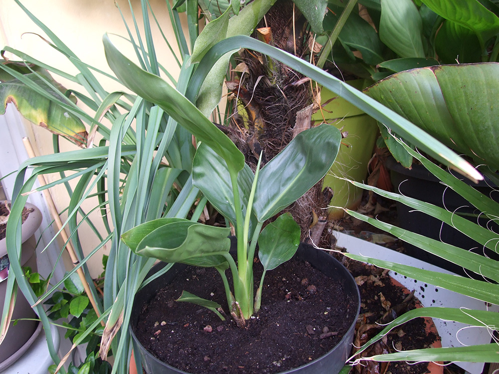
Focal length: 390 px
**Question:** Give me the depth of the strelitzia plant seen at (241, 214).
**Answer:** 350 millimeters

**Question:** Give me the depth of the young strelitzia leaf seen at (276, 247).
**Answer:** 401 millimeters

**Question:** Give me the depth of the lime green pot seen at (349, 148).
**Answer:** 707 millimeters

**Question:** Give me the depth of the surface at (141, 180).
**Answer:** 358 millimeters

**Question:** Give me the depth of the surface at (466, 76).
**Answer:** 316 millimeters

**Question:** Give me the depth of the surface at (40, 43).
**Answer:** 579 millimeters

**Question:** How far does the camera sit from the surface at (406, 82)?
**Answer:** 350 millimeters

